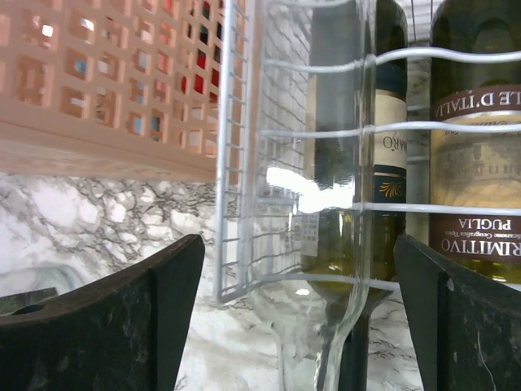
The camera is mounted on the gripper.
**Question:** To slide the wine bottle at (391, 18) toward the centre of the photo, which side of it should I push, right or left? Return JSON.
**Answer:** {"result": "right"}

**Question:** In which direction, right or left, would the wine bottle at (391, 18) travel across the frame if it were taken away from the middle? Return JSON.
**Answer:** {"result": "right"}

